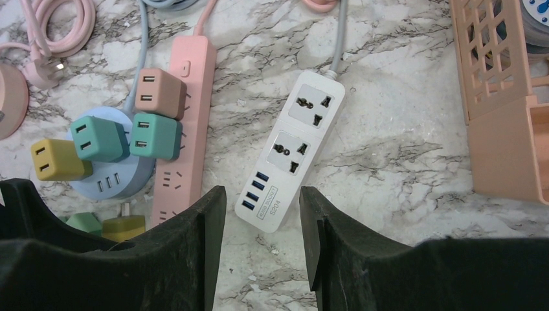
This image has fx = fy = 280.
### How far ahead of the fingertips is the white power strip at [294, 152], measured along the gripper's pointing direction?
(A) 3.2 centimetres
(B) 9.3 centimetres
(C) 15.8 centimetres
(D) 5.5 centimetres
B

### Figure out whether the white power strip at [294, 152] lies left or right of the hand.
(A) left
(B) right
B

